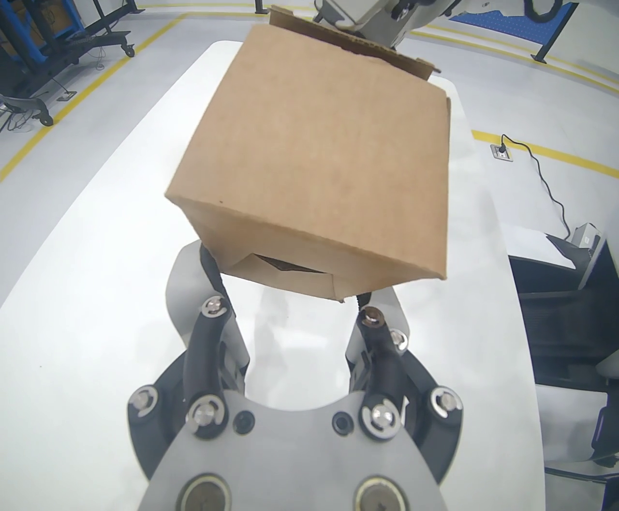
Seen from the camera, the point at (x=287, y=422) lies at a depth of 0.06m.
Looking through the camera, the point at (x=147, y=429) is about 0.06m away.
The camera is separated from the point at (x=90, y=32) by 1.95m.
